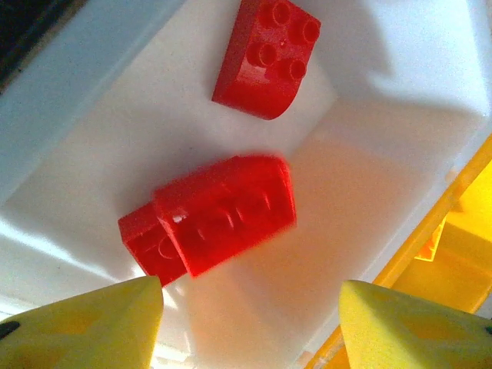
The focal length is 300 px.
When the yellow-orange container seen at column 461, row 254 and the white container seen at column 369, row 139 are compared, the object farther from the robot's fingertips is the yellow-orange container.
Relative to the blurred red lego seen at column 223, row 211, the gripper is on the right.
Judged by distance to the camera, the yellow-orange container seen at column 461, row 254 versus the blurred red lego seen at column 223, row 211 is farther.
